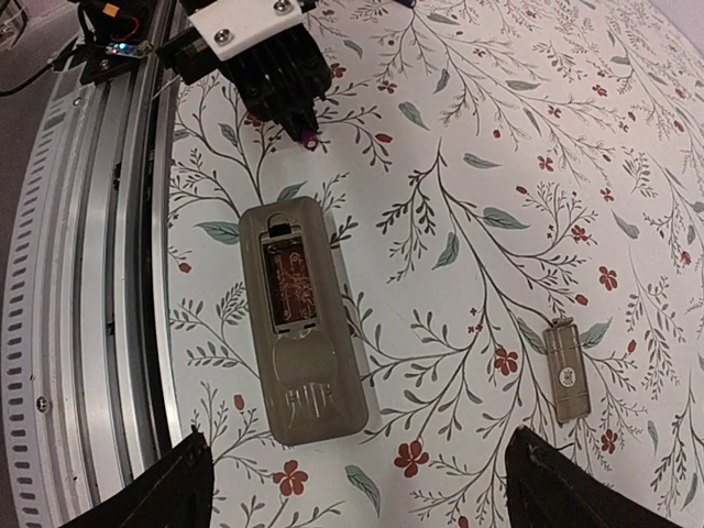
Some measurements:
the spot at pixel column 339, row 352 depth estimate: 17 centimetres
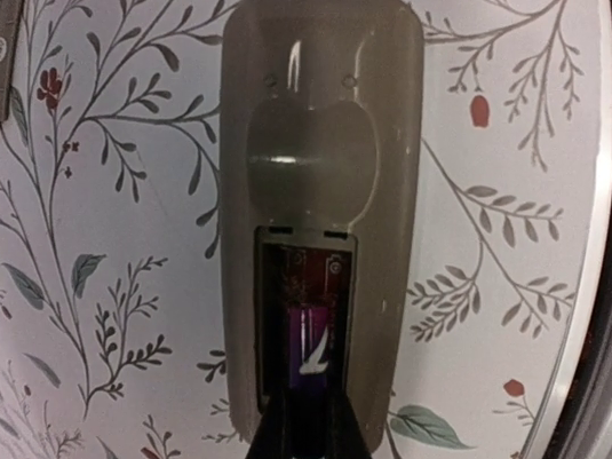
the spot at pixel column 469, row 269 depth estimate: 10 centimetres
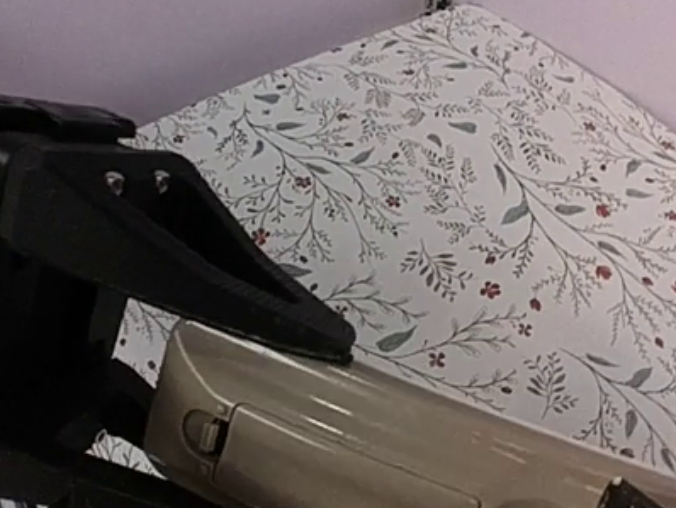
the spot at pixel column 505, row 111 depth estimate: 61 centimetres
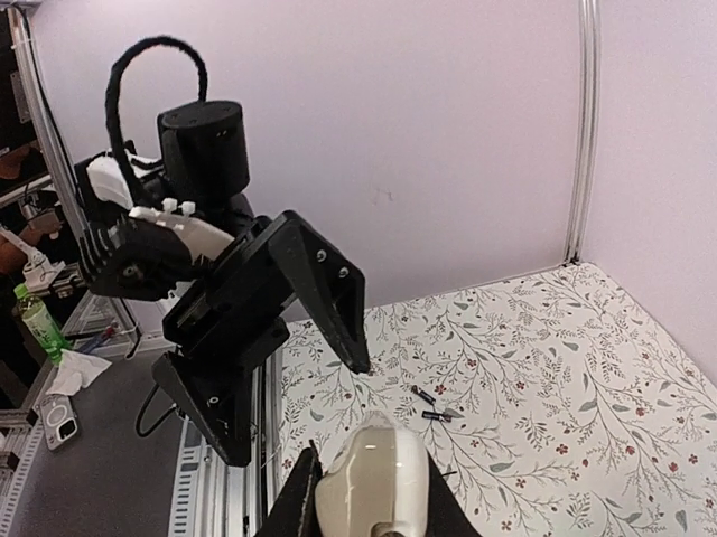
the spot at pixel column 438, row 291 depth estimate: 83 centimetres
